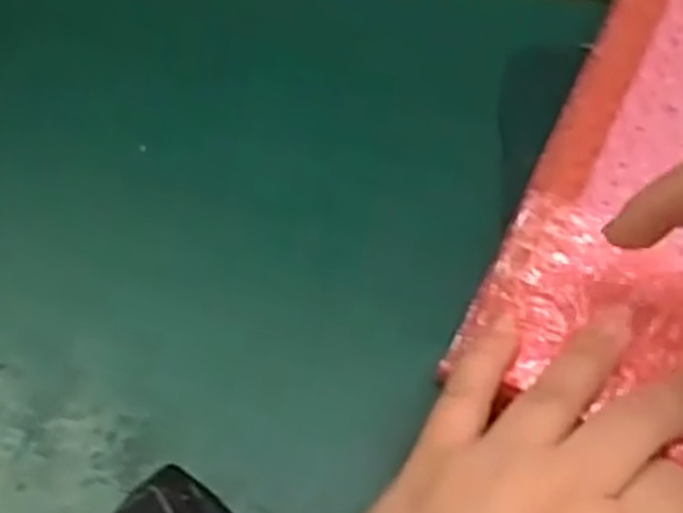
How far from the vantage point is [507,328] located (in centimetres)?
30.7

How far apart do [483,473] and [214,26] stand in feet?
0.759

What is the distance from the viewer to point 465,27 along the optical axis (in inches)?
16.14

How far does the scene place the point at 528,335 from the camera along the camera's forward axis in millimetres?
310

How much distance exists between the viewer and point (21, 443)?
31.4 centimetres

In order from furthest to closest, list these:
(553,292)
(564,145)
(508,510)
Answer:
(564,145), (553,292), (508,510)

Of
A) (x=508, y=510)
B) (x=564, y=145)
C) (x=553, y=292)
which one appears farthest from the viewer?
(x=564, y=145)

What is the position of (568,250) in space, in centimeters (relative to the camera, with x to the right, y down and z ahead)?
(7.6, -0.2, 31.7)

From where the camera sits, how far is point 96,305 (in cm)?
33.8

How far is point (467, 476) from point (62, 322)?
0.498 feet

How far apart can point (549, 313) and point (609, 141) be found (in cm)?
7.7

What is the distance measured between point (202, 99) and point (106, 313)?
9.9 centimetres

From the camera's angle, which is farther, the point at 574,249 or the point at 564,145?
the point at 564,145

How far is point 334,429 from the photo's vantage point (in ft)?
1.062

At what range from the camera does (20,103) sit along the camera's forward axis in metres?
0.382

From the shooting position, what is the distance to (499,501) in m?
0.253

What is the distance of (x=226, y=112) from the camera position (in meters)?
0.386

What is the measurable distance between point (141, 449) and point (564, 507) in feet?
0.454

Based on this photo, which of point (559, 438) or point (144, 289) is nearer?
point (559, 438)

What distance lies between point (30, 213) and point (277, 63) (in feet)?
0.376

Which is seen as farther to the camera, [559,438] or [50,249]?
[50,249]

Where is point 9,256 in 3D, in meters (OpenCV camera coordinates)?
(-0.114, 0.000, 0.345)

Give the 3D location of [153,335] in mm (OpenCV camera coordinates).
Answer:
(-64, 27, 336)
